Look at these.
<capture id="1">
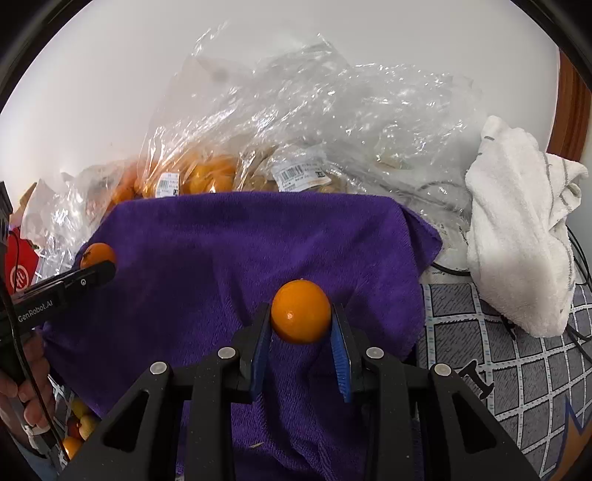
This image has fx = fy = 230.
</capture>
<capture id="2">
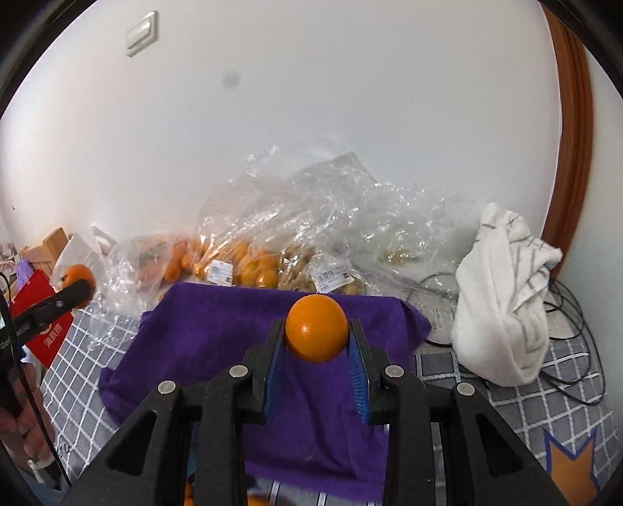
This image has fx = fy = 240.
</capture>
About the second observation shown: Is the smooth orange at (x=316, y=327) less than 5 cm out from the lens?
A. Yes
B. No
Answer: B. No
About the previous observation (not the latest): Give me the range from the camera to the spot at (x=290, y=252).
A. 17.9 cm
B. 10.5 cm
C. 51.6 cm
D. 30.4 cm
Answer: A. 17.9 cm
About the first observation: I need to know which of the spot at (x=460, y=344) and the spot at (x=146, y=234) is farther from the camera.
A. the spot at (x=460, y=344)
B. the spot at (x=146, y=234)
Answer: B. the spot at (x=146, y=234)
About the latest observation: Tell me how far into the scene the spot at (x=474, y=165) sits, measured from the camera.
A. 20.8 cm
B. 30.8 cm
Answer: B. 30.8 cm
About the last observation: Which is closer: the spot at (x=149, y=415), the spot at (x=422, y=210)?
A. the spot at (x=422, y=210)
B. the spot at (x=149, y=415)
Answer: B. the spot at (x=149, y=415)
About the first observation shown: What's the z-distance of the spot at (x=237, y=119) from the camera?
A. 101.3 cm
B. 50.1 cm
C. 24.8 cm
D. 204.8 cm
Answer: C. 24.8 cm
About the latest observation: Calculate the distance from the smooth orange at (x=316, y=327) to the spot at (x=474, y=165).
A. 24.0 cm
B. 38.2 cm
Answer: B. 38.2 cm
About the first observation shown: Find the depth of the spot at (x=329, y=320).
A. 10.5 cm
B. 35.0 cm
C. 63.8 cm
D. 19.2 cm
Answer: A. 10.5 cm
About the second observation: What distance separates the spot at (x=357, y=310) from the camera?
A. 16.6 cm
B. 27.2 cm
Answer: B. 27.2 cm
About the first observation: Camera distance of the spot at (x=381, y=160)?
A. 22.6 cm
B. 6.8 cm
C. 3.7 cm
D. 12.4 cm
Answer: A. 22.6 cm
